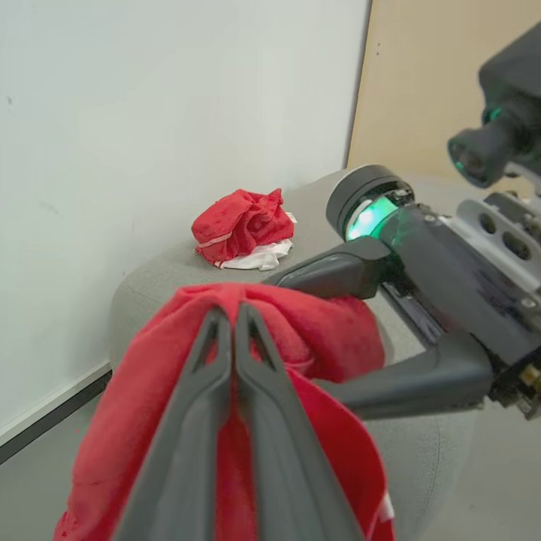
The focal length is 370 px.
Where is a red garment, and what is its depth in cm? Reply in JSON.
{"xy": [244, 222], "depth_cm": 56.3}
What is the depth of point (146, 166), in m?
0.764
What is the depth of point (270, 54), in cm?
99.1
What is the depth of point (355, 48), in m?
1.435
